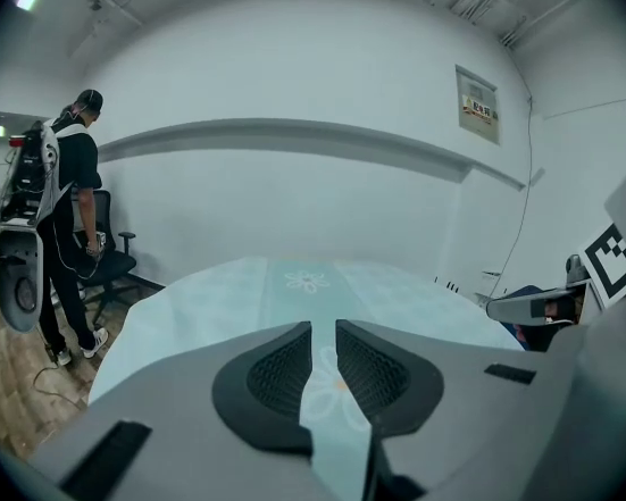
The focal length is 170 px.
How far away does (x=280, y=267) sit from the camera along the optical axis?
0.639m

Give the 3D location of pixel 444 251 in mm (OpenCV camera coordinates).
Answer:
(1029, 21, 1138)

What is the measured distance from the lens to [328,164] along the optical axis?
1019mm

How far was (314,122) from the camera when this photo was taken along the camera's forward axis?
2.738 ft

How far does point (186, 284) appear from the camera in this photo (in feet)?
1.391

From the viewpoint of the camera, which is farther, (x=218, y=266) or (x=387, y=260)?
(x=387, y=260)

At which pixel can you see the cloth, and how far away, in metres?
(293, 287), 0.509 metres

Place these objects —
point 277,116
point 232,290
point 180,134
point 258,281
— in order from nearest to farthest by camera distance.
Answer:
point 232,290 < point 258,281 < point 277,116 < point 180,134

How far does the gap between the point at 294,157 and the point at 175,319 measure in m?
1.057

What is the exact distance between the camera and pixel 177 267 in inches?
51.67

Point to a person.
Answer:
[68,215]

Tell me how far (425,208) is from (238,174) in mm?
1339

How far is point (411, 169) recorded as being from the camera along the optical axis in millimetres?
990

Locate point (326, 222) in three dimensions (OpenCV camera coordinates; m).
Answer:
(0.091, -0.190, 1.129)

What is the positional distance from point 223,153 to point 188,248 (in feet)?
2.636

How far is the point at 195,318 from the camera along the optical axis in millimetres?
312

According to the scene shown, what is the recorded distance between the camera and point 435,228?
1094 mm

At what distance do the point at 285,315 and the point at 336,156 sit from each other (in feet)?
3.280

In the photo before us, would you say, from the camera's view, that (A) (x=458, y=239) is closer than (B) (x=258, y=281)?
No
